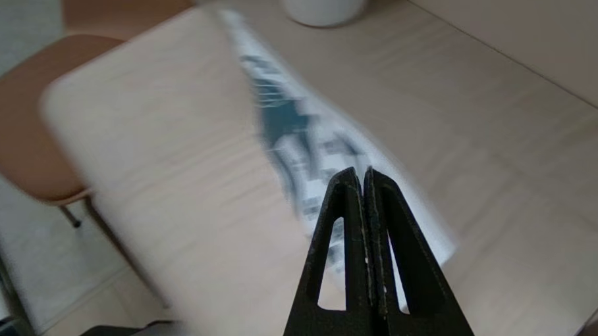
<question>Depth estimate for the surface at 581,169, please. (Unit: millimetres)</question>
<answer>Roughly 295 mm.</answer>
<question>How much larger is the depth of the surface at 568,52 than that of the surface at 489,261, in millimetres?</question>
<answer>My estimate is 64 mm.</answer>
<question>which one is more distant the surface at 202,206 or the surface at 89,163</question>
<answer>Farther: the surface at 89,163</answer>
